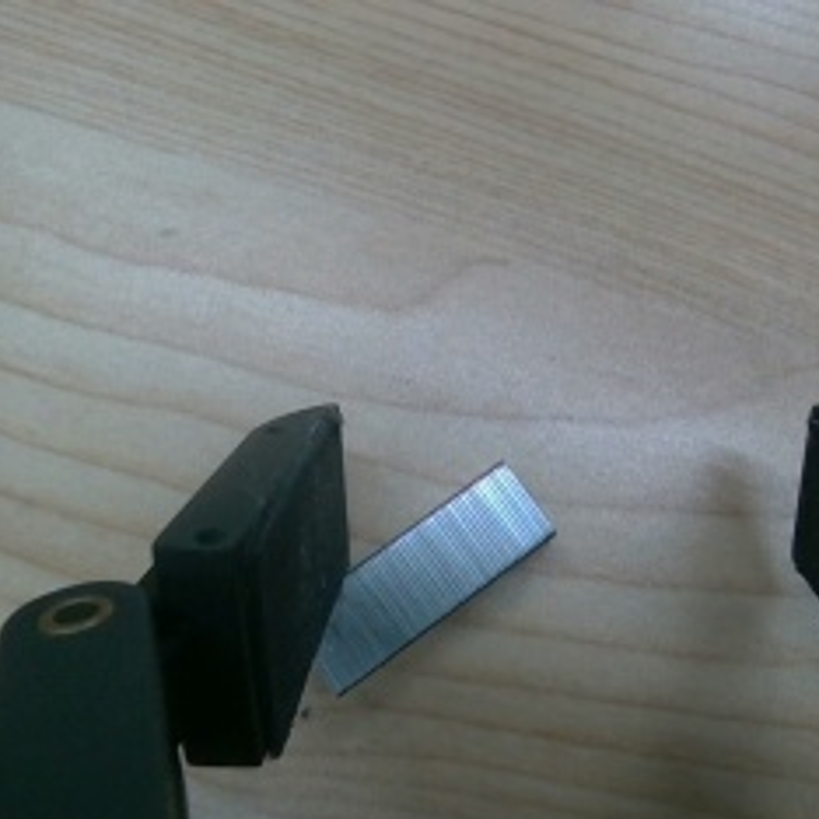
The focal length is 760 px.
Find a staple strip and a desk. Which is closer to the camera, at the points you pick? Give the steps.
Staple strip: at (439, 568), depth ≈ 10.2 cm
Desk: at (649, 211), depth ≈ 12.3 cm
Comparison: 10.2 < 12.3
Answer: staple strip
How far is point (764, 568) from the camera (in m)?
0.112
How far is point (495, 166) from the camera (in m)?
0.124
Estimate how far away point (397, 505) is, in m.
0.111
